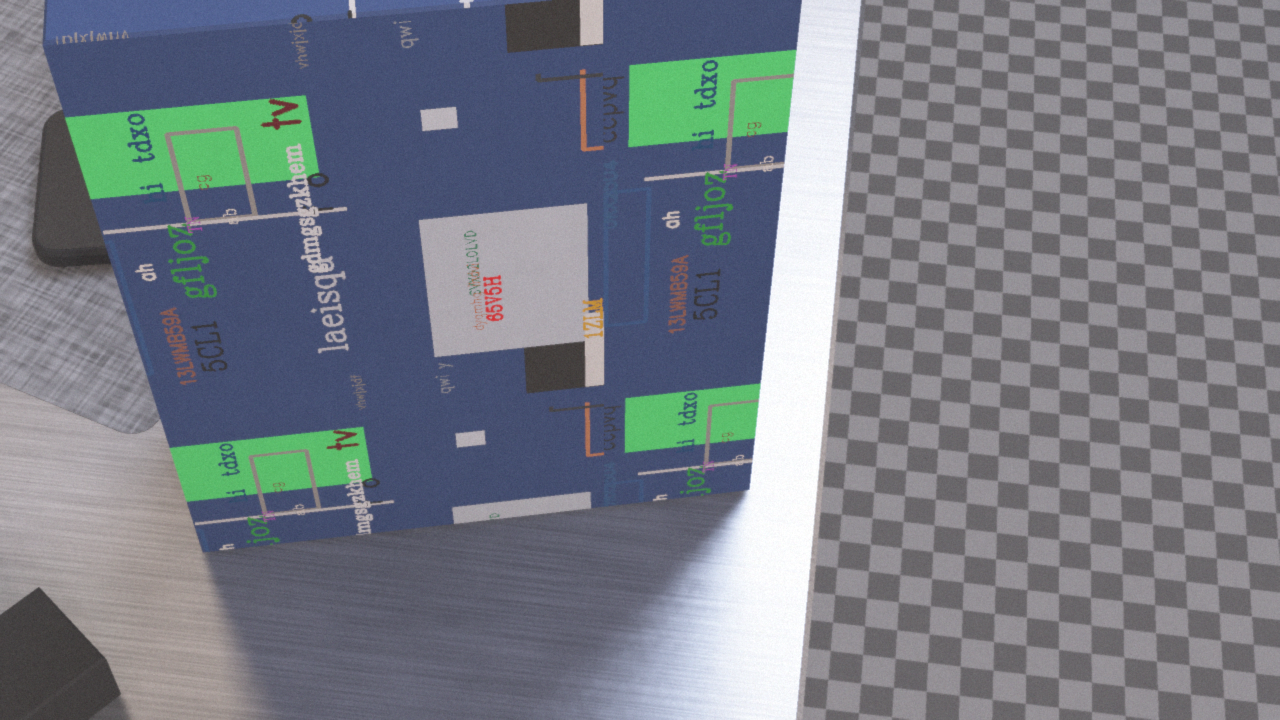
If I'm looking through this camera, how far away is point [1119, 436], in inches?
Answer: 55.4 inches
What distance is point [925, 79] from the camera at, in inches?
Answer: 63.7 inches
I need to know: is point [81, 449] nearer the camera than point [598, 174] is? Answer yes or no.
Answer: no
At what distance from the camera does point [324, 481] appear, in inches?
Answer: 22.6 inches
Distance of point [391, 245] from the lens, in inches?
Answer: 19.5 inches
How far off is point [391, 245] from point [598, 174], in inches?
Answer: 2.2 inches
